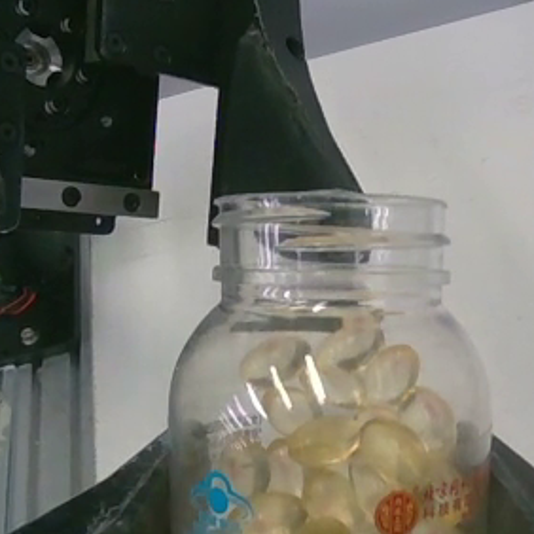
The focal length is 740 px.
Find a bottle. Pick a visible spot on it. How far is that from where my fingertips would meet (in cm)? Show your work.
Where the fingertips would meet: at (330, 437), depth ~ 14.9 cm
Bottle: at (332, 402), depth ~ 9.4 cm
Forward = object depth - fingertip depth = 9.4 - 14.9 = -5.5 cm
Right of the fingertips ~ 0.1 cm
Down from the fingertips ~ -1.1 cm
Distance = sqrt(forward**2 + right**2 + down**2) = sqrt((-5.5)**2 + 0.1**2 + (-1.1)**2) = 5.6 cm
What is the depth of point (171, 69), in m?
0.223
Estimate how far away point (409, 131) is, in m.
0.679
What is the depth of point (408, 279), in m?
0.101
